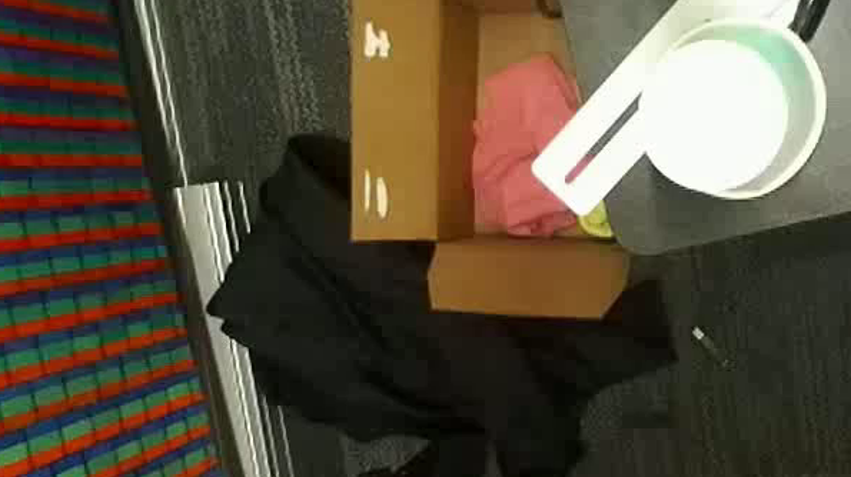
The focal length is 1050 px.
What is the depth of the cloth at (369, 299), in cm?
134.2
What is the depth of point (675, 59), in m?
0.444
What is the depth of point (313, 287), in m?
1.335
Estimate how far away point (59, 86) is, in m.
1.175
